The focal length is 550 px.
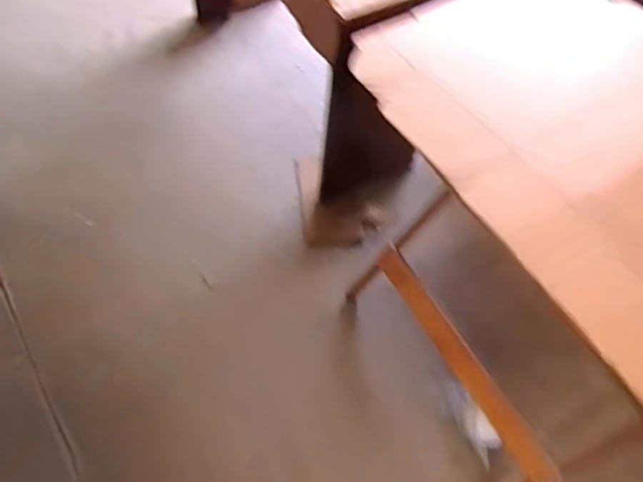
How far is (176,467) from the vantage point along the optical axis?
146.6 cm

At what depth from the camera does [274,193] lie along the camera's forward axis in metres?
1.831

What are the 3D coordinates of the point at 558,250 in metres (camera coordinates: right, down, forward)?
(0.371, 0.016, 0.880)

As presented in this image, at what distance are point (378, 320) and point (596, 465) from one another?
64.9 cm

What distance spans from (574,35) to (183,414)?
1.348 metres

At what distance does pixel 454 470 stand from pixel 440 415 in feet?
0.460

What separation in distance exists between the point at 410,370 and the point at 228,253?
2.093ft

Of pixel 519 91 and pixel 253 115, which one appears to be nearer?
pixel 519 91

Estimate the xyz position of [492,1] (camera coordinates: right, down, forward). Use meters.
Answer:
(0.388, -0.542, 1.293)

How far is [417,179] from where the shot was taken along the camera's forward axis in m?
1.830

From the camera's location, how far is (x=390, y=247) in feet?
4.932

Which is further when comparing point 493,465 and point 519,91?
point 493,465

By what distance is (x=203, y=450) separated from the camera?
4.917 ft

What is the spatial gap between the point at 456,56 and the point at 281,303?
2.789 ft

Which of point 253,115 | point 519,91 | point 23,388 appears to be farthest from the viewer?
point 253,115

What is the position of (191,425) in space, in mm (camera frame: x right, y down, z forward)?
(-362, 517, 1515)

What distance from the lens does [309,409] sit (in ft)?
5.136

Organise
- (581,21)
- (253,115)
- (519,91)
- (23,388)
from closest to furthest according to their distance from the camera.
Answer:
(519,91) → (581,21) → (23,388) → (253,115)

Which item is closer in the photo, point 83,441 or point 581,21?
point 581,21

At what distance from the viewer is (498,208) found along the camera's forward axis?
3.019 feet

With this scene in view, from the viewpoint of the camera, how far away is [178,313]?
5.163 feet

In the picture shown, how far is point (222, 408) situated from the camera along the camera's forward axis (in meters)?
1.549

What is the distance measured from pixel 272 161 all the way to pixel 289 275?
1.330 feet
